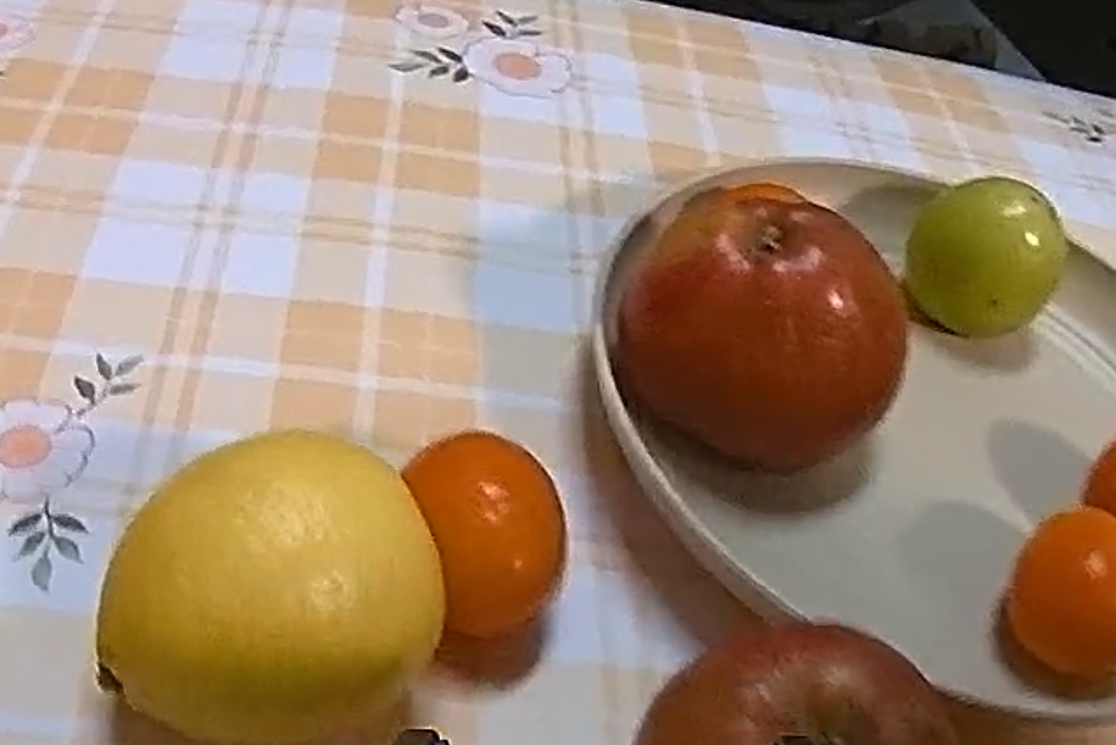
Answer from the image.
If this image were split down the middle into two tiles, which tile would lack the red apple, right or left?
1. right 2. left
2
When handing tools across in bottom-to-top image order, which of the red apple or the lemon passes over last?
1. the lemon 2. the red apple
2
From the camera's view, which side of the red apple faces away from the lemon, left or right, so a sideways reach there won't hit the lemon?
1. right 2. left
1
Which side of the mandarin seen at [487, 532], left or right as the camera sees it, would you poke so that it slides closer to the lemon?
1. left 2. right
2
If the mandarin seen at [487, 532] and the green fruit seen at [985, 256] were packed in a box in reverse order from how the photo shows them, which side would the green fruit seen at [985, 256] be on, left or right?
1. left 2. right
1
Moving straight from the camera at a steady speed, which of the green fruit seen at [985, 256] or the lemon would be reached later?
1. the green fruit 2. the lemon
1
